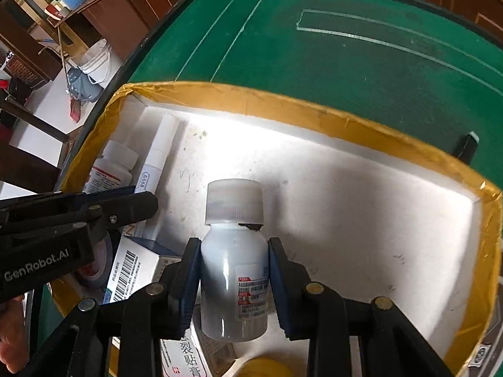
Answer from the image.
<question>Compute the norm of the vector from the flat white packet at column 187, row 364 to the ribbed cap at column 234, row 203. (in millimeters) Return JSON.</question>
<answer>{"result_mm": 90}</answer>
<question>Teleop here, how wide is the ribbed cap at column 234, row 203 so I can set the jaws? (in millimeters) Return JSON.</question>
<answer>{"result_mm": 27}</answer>
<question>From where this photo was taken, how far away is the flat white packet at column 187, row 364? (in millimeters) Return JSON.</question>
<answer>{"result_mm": 93}</answer>
